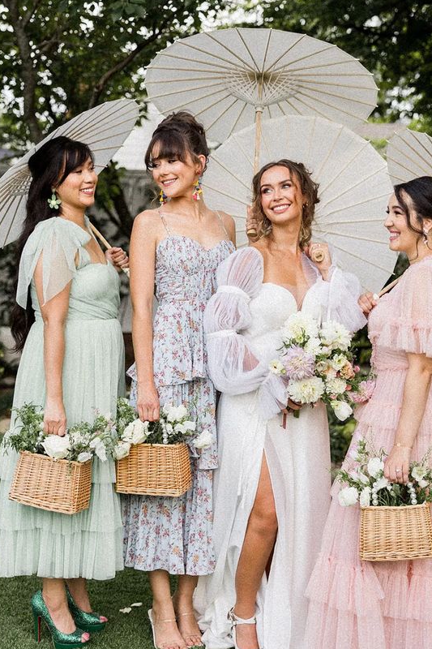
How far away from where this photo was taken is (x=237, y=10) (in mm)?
11373

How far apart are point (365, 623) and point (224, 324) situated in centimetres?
129

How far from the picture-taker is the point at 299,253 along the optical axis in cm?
389

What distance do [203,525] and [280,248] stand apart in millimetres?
1233

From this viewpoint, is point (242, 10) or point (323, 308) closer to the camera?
point (323, 308)

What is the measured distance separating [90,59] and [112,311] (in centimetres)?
562

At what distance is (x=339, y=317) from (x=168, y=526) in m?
1.15

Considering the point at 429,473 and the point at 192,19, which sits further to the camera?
the point at 192,19

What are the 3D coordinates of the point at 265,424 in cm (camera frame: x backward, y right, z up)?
(-373, 21, -42)

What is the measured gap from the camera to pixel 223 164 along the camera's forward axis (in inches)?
178

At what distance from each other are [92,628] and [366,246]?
7.19ft

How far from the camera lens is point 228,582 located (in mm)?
3911

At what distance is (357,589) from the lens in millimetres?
3488

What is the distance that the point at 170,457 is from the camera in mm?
3607

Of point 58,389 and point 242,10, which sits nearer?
point 58,389

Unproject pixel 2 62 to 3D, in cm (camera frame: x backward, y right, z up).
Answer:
(-876, -213, 261)

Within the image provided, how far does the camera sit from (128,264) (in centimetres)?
407

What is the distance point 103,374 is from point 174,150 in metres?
1.01

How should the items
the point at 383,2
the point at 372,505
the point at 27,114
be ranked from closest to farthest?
1. the point at 372,505
2. the point at 27,114
3. the point at 383,2

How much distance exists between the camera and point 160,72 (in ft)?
14.2

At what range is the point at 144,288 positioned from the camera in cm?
375

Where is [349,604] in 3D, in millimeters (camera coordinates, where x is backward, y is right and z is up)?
(-3486, 521, -1087)

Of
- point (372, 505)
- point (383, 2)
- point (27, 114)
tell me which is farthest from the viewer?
point (383, 2)
